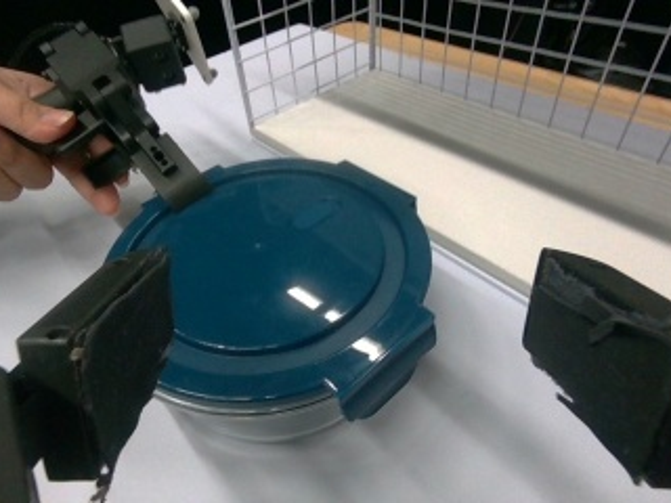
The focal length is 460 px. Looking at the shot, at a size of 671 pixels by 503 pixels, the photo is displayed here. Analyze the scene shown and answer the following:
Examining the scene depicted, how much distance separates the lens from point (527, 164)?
0.329 metres

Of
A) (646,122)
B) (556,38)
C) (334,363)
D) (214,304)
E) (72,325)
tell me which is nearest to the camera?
(72,325)

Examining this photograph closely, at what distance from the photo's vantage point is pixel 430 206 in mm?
303

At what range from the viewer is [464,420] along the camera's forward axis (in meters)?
0.213

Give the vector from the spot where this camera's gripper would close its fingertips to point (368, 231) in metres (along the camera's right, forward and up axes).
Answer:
(0.013, 0.092, 0.015)

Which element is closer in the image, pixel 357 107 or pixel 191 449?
pixel 191 449

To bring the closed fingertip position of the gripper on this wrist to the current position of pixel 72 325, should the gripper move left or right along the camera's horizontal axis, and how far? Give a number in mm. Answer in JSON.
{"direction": "left", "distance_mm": 38}

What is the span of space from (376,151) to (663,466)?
1.003ft

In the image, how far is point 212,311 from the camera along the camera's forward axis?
17.5 cm

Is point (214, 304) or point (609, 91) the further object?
point (609, 91)

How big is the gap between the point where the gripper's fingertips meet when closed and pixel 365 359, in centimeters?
5.5

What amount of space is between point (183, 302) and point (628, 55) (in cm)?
41.8

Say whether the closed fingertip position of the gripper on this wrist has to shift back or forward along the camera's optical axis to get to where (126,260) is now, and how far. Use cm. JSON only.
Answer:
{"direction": "back", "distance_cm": 3.2}

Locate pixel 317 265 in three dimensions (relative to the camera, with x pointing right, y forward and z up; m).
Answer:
(-0.008, 0.190, -0.006)

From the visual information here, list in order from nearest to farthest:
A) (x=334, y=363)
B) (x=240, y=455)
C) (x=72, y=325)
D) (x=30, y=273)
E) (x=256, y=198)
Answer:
(x=72, y=325), (x=334, y=363), (x=240, y=455), (x=256, y=198), (x=30, y=273)

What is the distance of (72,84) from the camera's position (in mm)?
222

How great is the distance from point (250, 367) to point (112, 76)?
0.544 ft

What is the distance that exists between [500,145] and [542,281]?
284 mm

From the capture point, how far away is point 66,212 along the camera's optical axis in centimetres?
34.2

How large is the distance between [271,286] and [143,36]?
189 millimetres

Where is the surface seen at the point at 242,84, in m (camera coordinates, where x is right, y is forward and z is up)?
(-0.077, 0.370, 0.137)

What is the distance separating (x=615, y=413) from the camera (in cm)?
7.4

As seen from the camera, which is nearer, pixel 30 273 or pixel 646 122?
pixel 30 273

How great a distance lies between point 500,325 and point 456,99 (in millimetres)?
234

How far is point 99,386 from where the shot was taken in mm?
63

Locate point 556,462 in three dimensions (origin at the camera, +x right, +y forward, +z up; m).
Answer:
(0.093, 0.198, -0.089)

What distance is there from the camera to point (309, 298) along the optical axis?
177 mm
